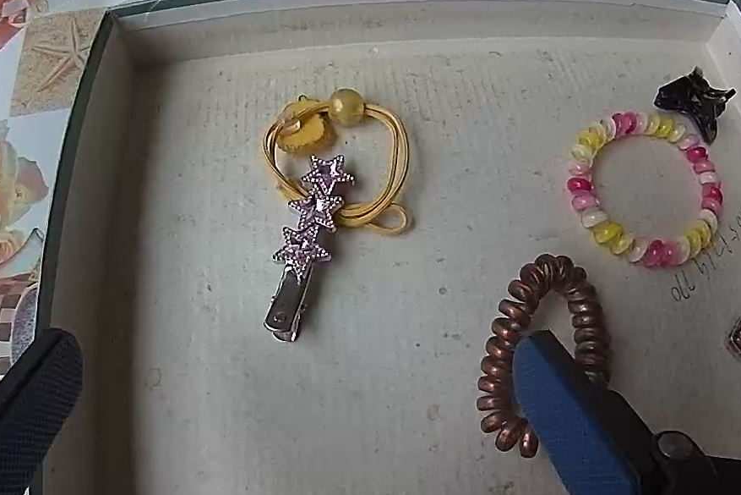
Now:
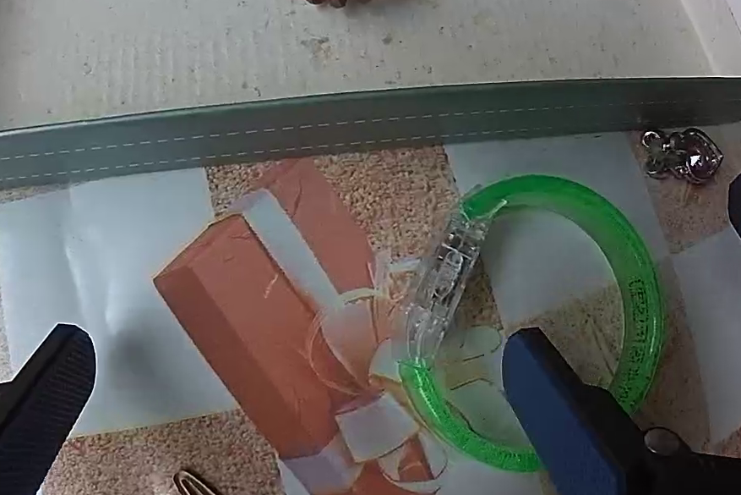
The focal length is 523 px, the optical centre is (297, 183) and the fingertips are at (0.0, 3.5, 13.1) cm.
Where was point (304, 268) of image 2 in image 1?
out of view
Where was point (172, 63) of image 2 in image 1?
out of view
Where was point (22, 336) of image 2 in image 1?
out of view
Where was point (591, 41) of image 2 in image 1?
[734, 425]
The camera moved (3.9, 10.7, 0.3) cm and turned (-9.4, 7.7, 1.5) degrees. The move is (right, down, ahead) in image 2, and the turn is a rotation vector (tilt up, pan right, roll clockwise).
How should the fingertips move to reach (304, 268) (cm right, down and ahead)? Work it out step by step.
Same point in image 1: out of view, so can't triangulate
Estimated depth ≈ 12.8 cm
Right of the camera = (x - centre x) * depth / focal length = (304 - 297) * 12.8 / 523 = 0.2 cm
Down from the camera = (y - centre y) * depth / focal length = (268 - 183) * 12.8 / 523 = 2.1 cm
Offset = (right, down, depth) - fingertips = (0.2, 2.1, 12.8) - (0.0, 3.5, 13.1) = (0.2, -1.4, -0.3) cm
Between the fingers? maybe
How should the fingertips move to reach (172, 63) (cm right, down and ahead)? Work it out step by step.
Same point in image 1: out of view, so can't triangulate
Estimated depth ≈ 14.2 cm
Right of the camera ≈ -3.5 cm
Down from the camera ≈ -3.4 cm
Offset = (right, down, depth) - fingertips = (-3.5, -3.4, 14.2) - (0.0, 3.5, 13.1) = (-3.5, -6.9, 1.1) cm
Between the fingers? no
